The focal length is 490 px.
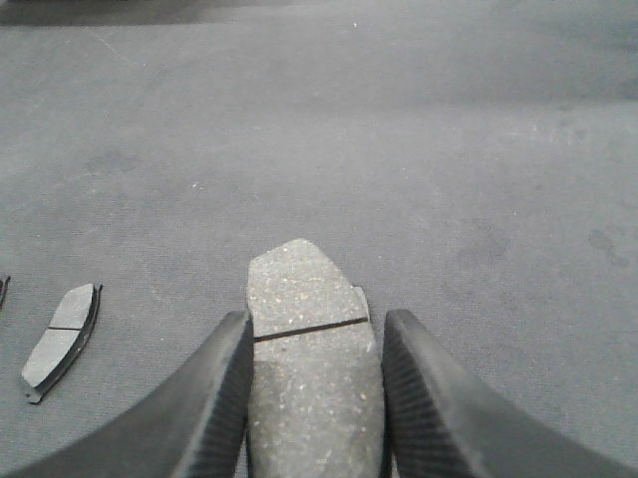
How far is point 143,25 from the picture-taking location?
88.3cm

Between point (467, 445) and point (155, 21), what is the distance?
3.147 ft

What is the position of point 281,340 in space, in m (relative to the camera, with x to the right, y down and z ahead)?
(-0.009, 0.031, 0.128)

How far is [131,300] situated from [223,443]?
0.40 metres

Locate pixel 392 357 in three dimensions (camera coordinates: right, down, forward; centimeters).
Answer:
(1.7, 3.1, 11.3)

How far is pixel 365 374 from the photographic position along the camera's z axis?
4.64 inches

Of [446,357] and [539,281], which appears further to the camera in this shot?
[539,281]

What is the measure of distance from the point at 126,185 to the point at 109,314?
17.9cm

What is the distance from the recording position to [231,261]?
47.7 cm

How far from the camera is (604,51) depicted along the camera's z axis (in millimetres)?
671

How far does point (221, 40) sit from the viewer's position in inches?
31.89

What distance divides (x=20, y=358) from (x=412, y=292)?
1.129 feet

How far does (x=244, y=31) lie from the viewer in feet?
2.71

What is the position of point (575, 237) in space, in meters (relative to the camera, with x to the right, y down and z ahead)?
(0.237, 0.014, 0.456)

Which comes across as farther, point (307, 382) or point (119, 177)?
point (119, 177)

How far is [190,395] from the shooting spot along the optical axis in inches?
3.30

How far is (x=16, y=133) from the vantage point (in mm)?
675

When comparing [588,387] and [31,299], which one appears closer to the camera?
[588,387]

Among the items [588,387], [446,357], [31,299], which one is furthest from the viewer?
[31,299]

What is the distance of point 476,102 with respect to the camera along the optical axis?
61.9cm

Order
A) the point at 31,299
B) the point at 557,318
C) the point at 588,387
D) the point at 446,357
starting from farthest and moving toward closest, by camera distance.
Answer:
1. the point at 31,299
2. the point at 557,318
3. the point at 588,387
4. the point at 446,357

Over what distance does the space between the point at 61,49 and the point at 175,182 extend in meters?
0.46

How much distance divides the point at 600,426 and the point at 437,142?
33.3cm
